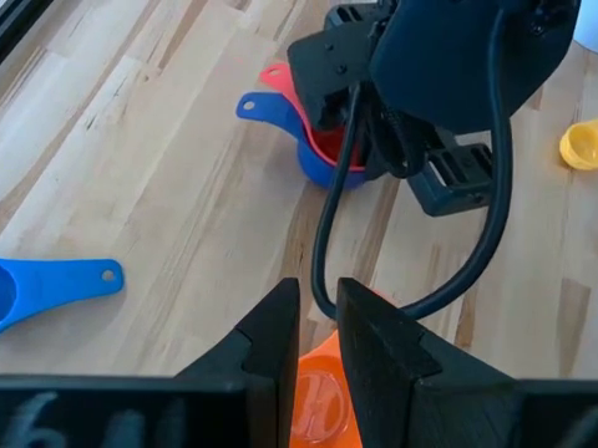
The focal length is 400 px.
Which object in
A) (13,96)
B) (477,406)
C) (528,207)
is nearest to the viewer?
(477,406)

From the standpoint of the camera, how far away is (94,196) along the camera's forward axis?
1.156 feet

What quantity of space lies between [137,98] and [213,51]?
0.097 m

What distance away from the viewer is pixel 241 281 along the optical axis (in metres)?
0.350

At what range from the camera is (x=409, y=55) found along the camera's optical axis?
0.496ft

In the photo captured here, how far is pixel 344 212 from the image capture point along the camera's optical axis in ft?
1.276

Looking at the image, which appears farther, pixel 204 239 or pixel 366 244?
pixel 366 244

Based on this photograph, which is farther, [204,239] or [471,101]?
[204,239]

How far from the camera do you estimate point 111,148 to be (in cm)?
37.0

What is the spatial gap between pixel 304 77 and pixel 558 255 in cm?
33.9

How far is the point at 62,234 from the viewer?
33.7cm

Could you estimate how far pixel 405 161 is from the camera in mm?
238

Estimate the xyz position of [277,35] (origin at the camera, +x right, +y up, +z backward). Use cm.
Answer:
(-2.5, 21.0, -44.9)

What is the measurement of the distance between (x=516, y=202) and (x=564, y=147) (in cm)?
8.9

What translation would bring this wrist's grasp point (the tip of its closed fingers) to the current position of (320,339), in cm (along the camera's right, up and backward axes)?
(1.2, -7.8, -23.5)

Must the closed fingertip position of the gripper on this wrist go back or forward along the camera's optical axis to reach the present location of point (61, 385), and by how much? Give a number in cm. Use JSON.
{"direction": "back", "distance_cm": 7.6}

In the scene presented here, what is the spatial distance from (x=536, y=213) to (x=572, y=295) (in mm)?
88

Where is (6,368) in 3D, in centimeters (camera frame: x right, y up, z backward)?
(-22.3, -11.1, -29.6)

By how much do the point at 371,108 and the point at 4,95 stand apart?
0.351 meters

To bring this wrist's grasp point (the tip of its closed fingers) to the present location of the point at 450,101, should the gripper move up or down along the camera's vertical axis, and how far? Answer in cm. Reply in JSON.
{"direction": "up", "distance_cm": 6.9}

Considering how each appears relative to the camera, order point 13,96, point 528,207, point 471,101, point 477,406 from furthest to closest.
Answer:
1. point 528,207
2. point 13,96
3. point 471,101
4. point 477,406

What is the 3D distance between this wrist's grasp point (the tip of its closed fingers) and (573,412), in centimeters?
7.5

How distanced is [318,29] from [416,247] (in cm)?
27.0

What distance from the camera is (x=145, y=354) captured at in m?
0.317

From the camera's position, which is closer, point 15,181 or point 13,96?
point 15,181

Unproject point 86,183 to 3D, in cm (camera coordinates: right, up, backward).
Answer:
(-19.1, 3.6, -35.5)

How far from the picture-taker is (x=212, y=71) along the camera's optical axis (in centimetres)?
41.8
